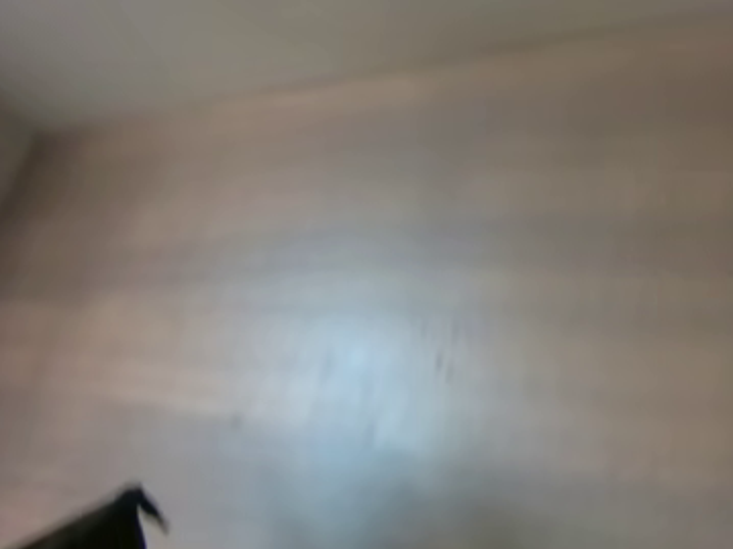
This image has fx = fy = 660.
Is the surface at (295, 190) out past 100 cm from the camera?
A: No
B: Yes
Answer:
A
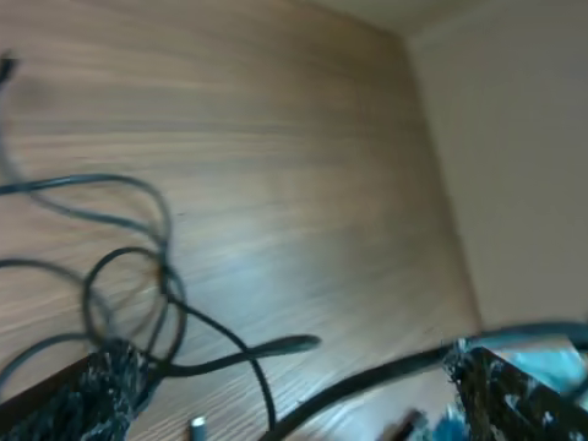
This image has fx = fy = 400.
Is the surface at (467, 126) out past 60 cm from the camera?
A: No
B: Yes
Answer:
B
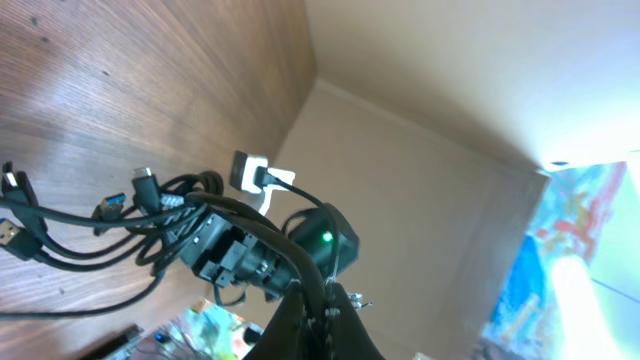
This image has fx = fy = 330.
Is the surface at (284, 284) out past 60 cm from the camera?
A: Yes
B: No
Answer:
B
